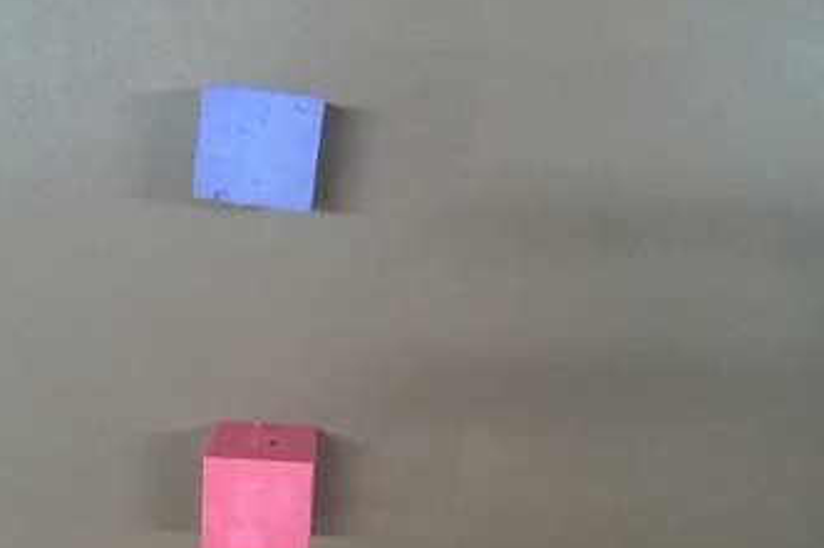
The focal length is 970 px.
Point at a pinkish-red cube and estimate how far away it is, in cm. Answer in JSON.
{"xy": [261, 492], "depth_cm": 52.9}
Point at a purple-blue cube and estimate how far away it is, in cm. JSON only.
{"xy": [261, 147], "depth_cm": 49.1}
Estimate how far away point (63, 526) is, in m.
0.593
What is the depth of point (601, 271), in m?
0.565
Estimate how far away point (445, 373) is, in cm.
57.6
